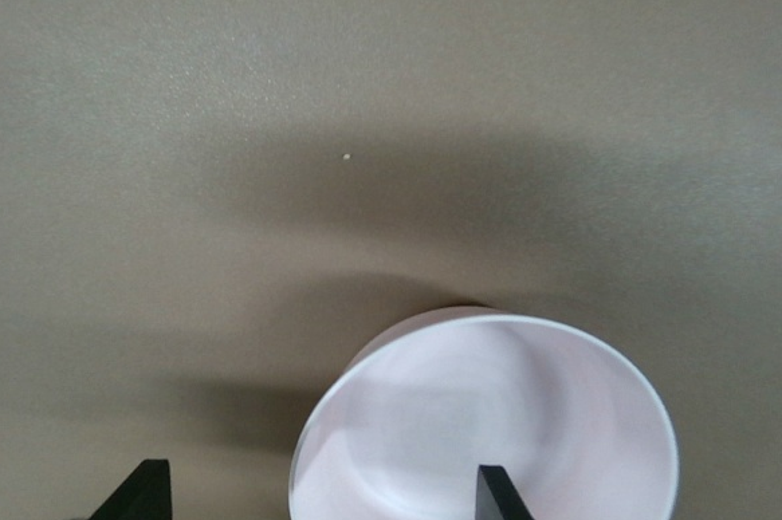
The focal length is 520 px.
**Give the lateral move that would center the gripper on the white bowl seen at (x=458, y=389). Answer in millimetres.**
Approximately 48 mm right.

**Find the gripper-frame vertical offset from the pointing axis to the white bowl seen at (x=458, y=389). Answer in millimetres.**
The gripper should go 25 mm up.

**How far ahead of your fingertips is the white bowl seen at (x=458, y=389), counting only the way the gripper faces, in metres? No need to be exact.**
0.03 m in the pointing direction.

